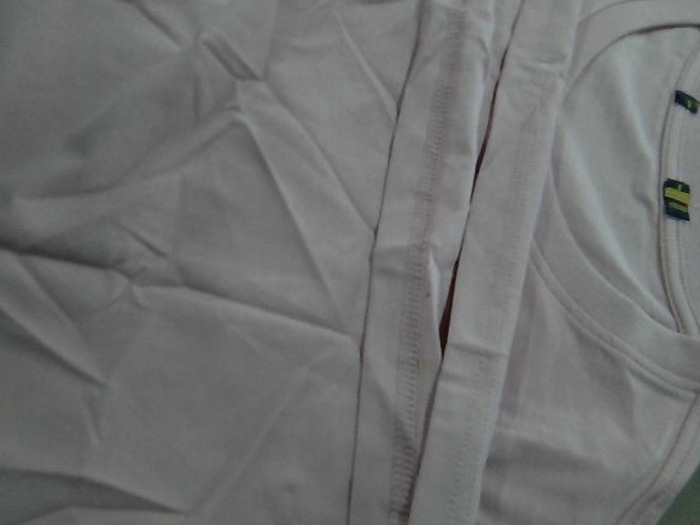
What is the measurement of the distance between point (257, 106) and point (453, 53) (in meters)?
0.087

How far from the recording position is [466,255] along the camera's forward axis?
0.214 meters

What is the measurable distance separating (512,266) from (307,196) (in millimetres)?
83

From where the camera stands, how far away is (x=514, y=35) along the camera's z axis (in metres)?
0.246

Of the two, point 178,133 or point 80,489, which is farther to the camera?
point 178,133

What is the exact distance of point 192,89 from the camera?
21.5cm

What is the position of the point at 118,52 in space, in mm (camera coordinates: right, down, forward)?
(-88, -80, 214)

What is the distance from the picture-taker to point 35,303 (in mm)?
182

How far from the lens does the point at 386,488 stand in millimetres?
184

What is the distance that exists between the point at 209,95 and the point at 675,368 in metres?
0.208

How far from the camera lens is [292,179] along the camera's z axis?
21.1 cm

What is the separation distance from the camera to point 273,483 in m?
0.179

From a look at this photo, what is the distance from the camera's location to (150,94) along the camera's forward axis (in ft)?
0.693

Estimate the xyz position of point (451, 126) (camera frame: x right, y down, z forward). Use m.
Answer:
(0.042, -0.056, 0.229)

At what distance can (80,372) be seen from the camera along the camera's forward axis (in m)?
0.178

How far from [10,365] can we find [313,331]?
97mm

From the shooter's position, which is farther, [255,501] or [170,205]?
[170,205]

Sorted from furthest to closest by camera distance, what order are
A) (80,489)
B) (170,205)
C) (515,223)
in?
1. (515,223)
2. (170,205)
3. (80,489)

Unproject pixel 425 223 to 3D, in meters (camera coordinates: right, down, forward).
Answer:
(0.029, -0.015, 0.215)

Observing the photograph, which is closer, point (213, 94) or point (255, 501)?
point (255, 501)

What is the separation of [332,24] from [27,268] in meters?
0.151

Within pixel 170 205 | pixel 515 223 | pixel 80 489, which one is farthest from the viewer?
pixel 515 223

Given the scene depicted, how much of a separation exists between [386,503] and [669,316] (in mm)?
134
